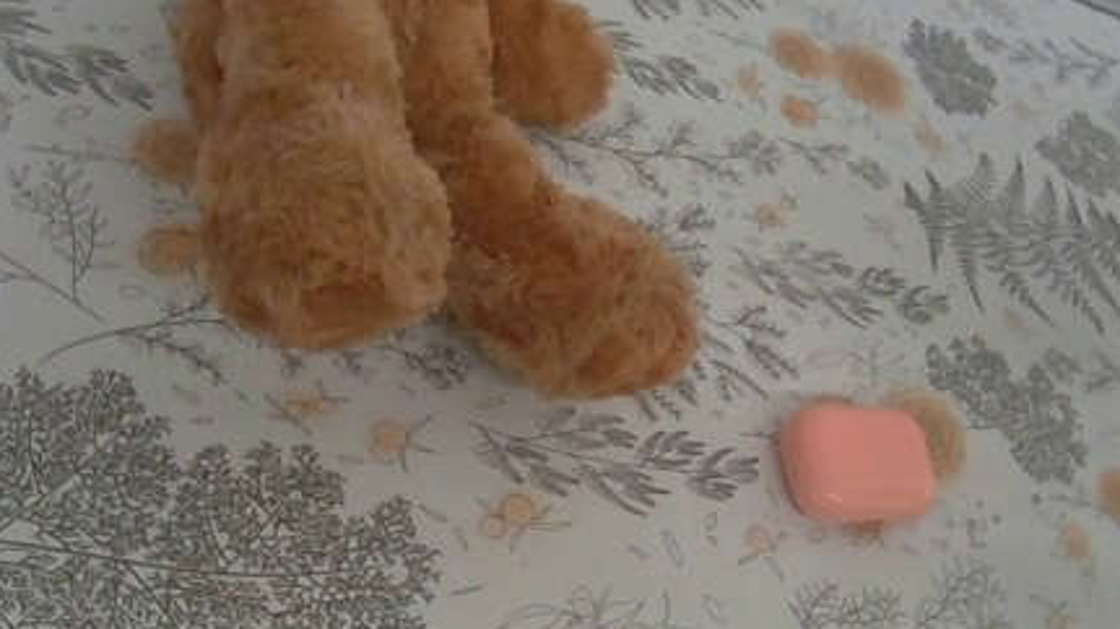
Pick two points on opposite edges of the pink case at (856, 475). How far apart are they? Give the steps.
True span ≈ 4.5 cm
Opposite edges: (856, 404), (856, 523)
Apparent span = 523 - 404 = 119 px
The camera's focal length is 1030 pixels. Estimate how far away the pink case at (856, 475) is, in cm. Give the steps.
Depth = focal length * true span / apparent span = 1030 * 4.5 / 119 = 38.9 cm
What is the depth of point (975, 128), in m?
0.51
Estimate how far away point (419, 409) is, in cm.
33.9
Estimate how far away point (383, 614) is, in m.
0.31
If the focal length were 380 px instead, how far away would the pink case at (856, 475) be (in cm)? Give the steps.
Depth = focal length * true span / apparent span = 380 * 4.5 / 119 = 14.4 cm
